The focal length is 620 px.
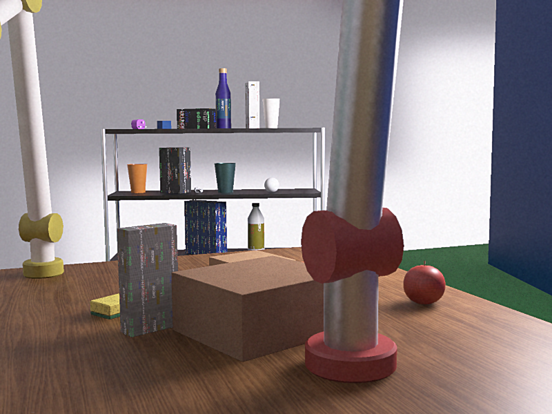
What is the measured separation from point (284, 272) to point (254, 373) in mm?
217

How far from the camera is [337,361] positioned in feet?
2.664

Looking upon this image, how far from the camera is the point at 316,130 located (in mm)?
2300

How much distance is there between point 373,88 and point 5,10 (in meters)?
0.879

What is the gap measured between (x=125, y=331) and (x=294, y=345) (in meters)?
0.282

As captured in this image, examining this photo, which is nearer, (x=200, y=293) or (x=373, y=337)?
(x=373, y=337)

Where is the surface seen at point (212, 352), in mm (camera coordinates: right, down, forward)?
(-95, 219, 933)

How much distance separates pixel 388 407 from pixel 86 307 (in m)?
0.669

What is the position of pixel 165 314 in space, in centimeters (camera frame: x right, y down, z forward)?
(-18.5, 18.0, 104.7)

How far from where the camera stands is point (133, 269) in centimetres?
99.9

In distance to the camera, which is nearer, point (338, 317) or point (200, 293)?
point (338, 317)

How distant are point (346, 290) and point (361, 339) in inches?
2.74

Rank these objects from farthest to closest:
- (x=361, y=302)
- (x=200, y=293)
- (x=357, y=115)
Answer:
(x=200, y=293), (x=361, y=302), (x=357, y=115)

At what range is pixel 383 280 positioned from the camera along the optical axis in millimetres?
1391

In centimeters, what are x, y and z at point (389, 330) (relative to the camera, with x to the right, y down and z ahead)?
(18.9, 20.5, 103.6)

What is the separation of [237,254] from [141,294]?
1.650 ft

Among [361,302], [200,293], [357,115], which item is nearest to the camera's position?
[357,115]

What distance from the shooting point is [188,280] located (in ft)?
3.257

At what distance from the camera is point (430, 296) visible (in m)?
1.160

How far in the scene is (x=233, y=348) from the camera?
0.908 m

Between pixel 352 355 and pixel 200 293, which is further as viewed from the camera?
pixel 200 293

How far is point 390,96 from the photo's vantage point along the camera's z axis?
78.5 cm

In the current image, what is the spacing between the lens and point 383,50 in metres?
0.759
